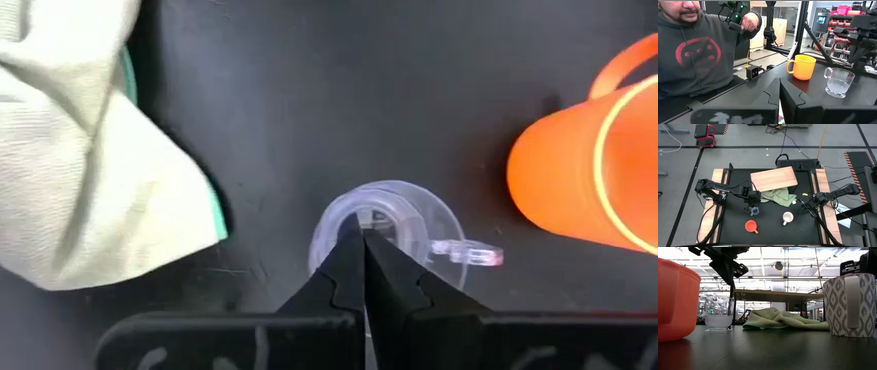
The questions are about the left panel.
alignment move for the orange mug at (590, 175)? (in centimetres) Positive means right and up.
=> [+11.0, +0.8]
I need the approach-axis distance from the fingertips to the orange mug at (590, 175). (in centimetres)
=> 4.9
